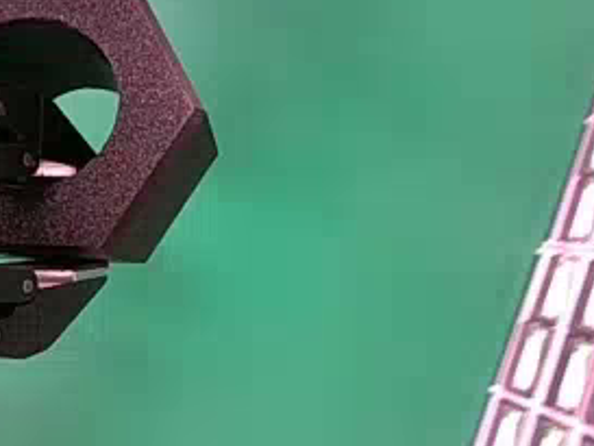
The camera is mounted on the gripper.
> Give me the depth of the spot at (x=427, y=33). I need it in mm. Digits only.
439
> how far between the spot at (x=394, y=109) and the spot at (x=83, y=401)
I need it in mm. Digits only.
346
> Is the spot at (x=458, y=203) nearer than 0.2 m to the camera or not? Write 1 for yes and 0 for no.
0
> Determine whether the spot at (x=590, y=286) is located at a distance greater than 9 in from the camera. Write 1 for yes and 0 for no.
1
